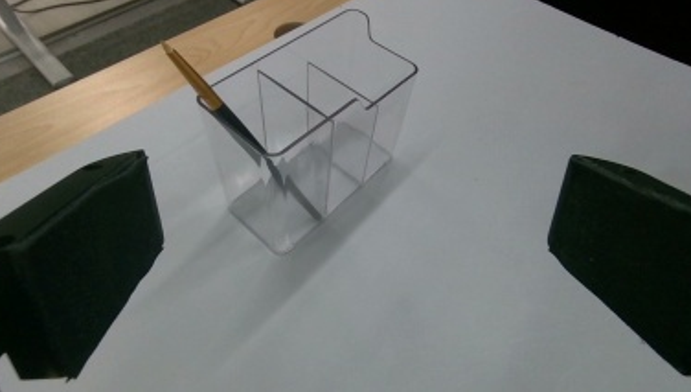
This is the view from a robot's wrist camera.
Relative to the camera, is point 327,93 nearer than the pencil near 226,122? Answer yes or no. no
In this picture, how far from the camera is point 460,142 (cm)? 34.2 centimeters
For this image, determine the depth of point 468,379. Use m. 0.229 meters
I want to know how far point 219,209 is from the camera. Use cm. 28.5 centimeters
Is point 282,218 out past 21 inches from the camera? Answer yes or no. no
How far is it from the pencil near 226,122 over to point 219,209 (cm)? 10.3 centimeters
